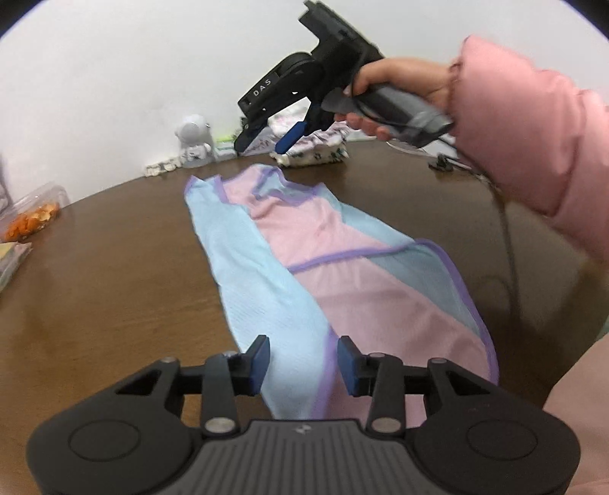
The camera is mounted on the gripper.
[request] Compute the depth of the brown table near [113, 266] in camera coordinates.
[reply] Close to 32.7 centimeters.
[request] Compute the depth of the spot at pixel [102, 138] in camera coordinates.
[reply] Close to 54.5 centimeters.
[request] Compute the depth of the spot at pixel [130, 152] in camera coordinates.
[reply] Close to 60.1 centimeters.
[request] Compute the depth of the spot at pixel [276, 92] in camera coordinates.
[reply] Close to 23.6 centimeters.
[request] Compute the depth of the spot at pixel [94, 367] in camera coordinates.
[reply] Close to 20.6 centimeters.
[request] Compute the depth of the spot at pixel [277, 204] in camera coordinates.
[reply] Close to 39.8 centimeters.
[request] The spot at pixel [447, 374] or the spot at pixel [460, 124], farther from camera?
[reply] I think the spot at pixel [460, 124].
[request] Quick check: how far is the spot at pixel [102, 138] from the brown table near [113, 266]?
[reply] About 49.0 centimeters apart.
